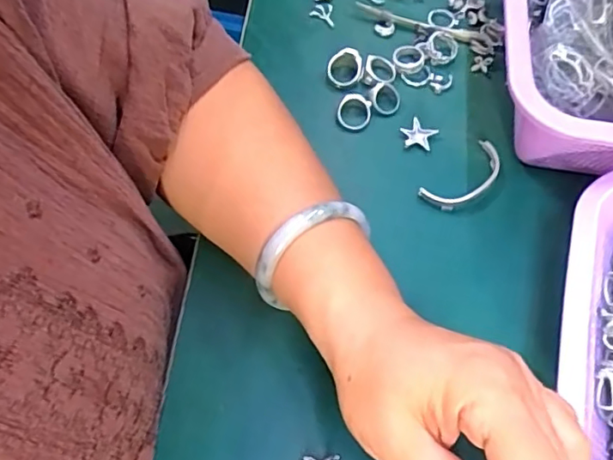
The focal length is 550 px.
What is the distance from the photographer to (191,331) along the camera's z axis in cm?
32.1

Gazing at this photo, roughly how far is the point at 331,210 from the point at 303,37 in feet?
0.64

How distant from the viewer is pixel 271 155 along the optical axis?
289 mm

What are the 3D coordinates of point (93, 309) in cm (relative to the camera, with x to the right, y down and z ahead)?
(-8.5, 3.2, 22.1)

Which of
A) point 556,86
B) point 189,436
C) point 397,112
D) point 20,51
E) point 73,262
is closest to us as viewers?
point 20,51

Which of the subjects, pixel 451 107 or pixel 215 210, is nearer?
pixel 215 210

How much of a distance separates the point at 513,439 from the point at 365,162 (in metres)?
0.22

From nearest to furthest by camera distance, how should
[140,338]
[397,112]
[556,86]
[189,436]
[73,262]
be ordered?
[73,262] < [140,338] < [189,436] < [556,86] < [397,112]

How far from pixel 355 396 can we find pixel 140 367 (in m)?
0.10

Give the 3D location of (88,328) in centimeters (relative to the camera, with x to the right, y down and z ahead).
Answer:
(-8.6, 3.9, 21.7)

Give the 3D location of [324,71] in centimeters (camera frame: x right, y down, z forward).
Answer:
(1.3, -11.4, 39.7)

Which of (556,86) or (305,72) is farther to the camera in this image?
(305,72)

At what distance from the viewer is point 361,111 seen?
38.6cm

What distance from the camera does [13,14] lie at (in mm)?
190

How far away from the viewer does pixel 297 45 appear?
41.0cm

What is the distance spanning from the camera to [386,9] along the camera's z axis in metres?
0.42

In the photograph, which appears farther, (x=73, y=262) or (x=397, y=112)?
(x=397, y=112)

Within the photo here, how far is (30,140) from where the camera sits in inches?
8.22

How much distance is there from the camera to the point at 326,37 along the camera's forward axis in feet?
1.36

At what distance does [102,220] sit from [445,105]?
25.6 centimetres

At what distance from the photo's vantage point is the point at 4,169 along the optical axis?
0.19 meters

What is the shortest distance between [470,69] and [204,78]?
0.21 metres

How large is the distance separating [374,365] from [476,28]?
0.30 m
